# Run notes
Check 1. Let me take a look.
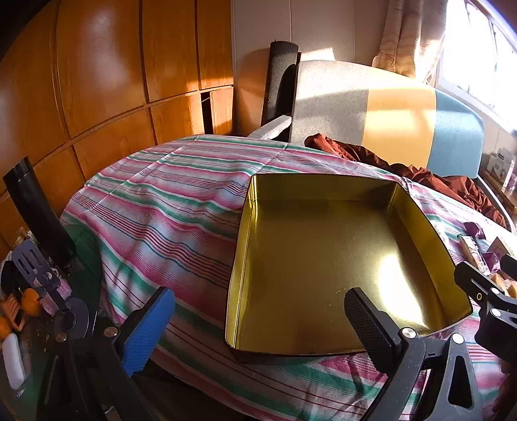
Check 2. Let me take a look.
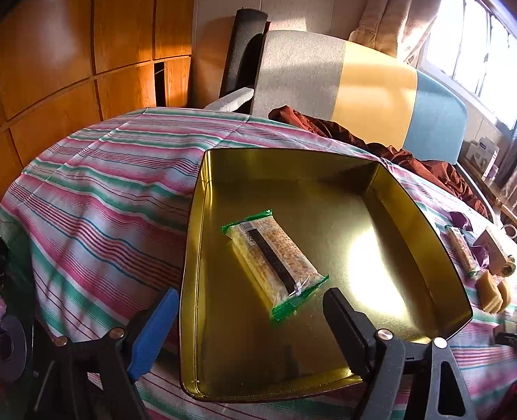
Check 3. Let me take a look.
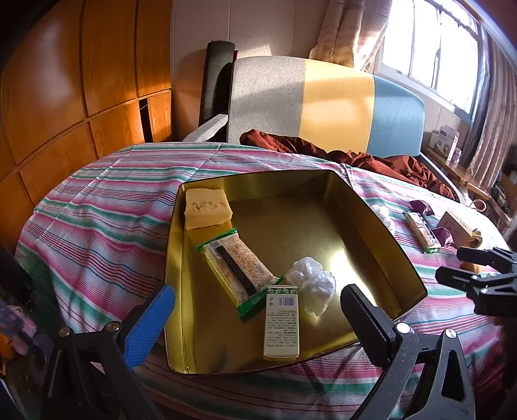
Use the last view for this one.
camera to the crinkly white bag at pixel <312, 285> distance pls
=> 18.1cm or so.
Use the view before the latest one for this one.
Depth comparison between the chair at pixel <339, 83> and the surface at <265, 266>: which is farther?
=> The chair at pixel <339, 83>, I'd say.
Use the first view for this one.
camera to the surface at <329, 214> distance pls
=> Somewhere near 32.4cm.
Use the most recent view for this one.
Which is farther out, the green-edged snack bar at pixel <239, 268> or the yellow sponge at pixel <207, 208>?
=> the yellow sponge
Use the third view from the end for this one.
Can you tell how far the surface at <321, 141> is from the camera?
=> About 57.4cm from the camera.
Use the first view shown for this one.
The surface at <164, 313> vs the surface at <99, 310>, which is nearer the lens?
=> The surface at <164, 313> is nearer.
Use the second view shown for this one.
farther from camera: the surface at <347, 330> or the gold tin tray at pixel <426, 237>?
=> That's the gold tin tray at pixel <426, 237>.
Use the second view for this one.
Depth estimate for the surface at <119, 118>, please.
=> The camera is 53.1cm from the surface at <119, 118>.
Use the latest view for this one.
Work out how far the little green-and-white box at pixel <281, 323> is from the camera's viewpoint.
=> About 15.8cm from the camera.
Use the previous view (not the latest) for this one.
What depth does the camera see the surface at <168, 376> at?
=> The surface at <168, 376> sits about 11.6cm away.
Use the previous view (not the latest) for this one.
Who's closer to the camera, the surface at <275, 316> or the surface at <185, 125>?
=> The surface at <275, 316> is in front.
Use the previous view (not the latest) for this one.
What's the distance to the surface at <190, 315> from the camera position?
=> About 13.7cm from the camera.
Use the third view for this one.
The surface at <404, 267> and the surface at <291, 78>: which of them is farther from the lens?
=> The surface at <291, 78>, by depth.
